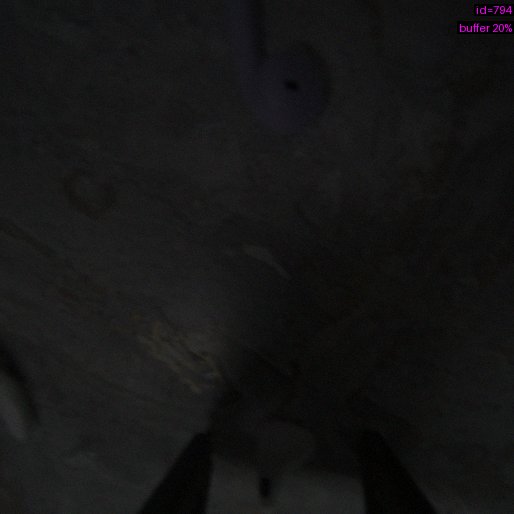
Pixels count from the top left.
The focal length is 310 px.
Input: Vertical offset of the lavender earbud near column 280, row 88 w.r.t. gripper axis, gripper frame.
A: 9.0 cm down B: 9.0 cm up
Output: B
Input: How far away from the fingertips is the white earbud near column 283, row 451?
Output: 0.2 cm.
